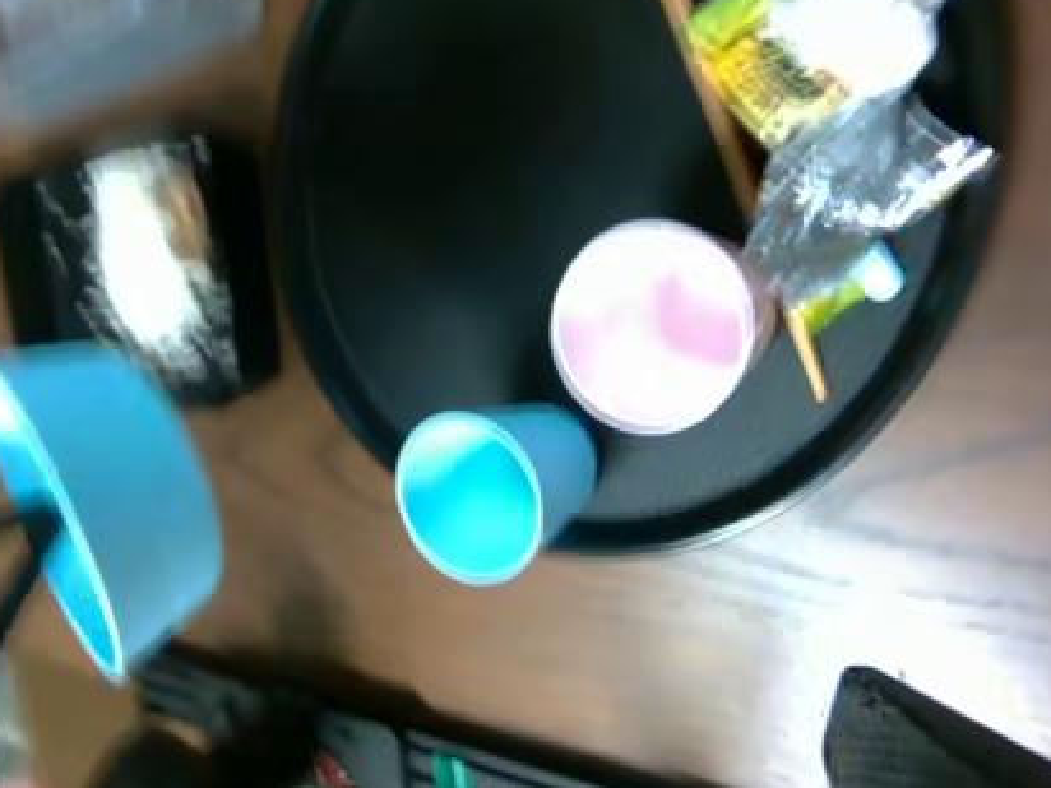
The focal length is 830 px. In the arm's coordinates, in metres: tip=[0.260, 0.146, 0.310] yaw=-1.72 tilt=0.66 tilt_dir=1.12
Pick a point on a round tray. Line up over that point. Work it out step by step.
Round tray: at (493, 121)
Going straight down, the gripper lands at: (863, 374)
Offset right in the image ≈ -0.181 m
Offset up in the image ≈ 0.110 m
Image right, in the arm's axes = (cos(yaw), sin(yaw)) = (cos(-1.72), sin(-1.72)) = (-0.149, -0.989)
Image up, in the arm's axes = (-sin(yaw), cos(yaw)) = (0.989, -0.149)
Move = offset right · image right + offset up · image up = -0.181 · (-0.149, -0.989) + 0.110 · (0.989, -0.149) = (0.136, 0.163) m
New position = tip + move = (0.260, 0.146) + (0.136, 0.163) = (0.396, 0.309) m
Length of the move = √(0.136² + 0.163²) = 0.212 m
Lined up to begin with (within 0.02 m)? 0.212 ≥ 0.02, so no
